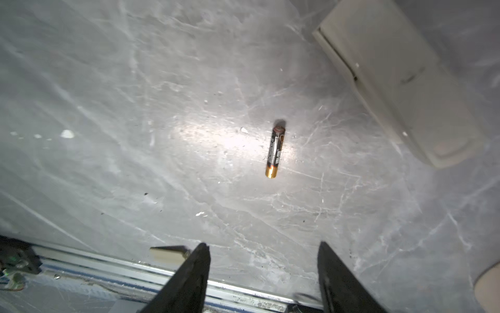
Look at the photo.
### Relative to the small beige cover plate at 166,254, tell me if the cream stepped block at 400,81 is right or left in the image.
Right.

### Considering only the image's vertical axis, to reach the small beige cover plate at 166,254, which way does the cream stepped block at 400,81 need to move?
Down.

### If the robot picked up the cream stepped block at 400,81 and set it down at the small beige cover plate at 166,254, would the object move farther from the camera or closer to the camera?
Farther.

